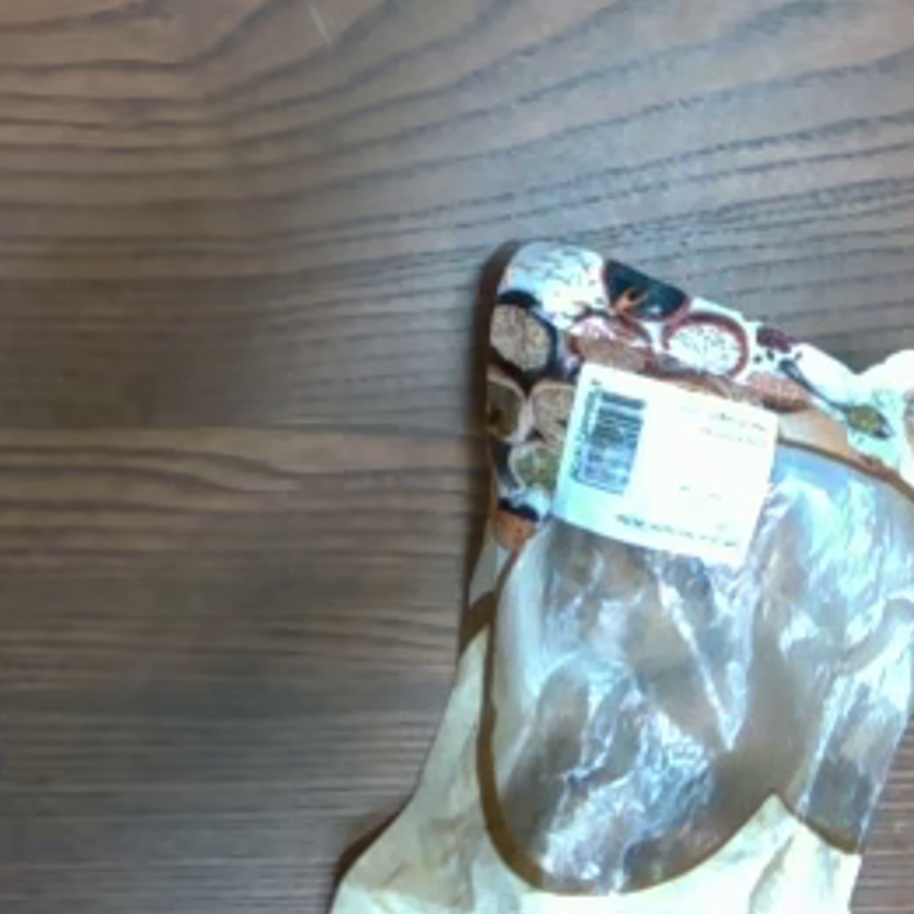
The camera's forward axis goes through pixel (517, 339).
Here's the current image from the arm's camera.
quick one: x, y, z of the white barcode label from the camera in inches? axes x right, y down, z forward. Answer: (1.4, 1.0, 10.7)
